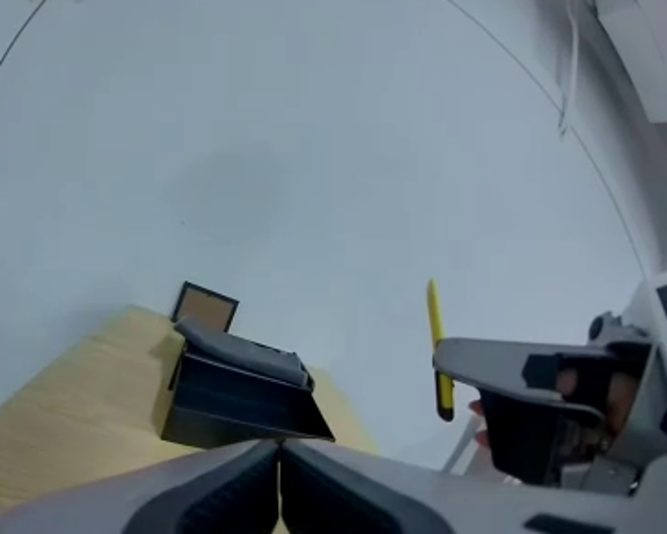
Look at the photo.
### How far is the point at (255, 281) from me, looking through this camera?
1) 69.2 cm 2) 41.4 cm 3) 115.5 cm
1

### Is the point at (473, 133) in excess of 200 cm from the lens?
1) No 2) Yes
1

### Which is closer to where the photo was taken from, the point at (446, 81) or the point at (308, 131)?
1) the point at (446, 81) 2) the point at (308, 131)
2

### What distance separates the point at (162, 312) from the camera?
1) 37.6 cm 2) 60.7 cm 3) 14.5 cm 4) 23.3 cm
2

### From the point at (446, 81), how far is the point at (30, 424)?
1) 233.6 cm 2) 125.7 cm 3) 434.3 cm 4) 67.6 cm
2

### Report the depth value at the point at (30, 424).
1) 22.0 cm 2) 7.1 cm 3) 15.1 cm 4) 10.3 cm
3

